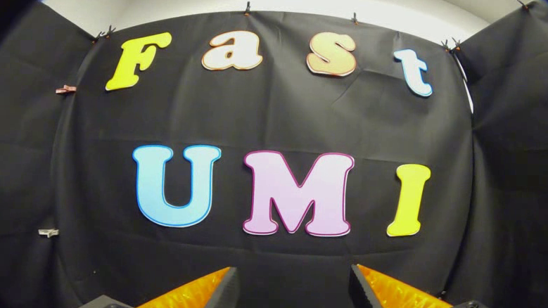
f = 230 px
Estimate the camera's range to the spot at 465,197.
0.445 metres.
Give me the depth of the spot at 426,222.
0.442 metres.
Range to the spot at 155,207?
0.458 metres.
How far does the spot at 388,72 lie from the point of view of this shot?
0.512 metres.
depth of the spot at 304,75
0.507 metres.
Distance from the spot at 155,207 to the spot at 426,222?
0.656 metres.
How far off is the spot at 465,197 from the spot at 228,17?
0.916 metres.
